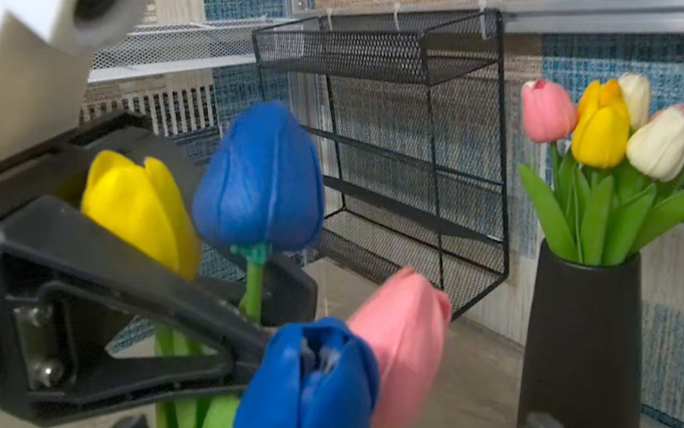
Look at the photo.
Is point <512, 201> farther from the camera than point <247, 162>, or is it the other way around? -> point <512, 201>
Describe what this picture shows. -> A black gripper is among yellow, blue and pink artificial-looking tulips, with a black mesh rack and a dark vase of tulips behind them.
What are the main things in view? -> Tulips, a dark vase, a black mesh rack, a white mesh shelf and a black gripper.
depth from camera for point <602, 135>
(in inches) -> 13
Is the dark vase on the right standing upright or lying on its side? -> It is standing upright.
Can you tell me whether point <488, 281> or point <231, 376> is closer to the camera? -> point <231, 376>
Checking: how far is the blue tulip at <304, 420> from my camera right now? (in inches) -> 4
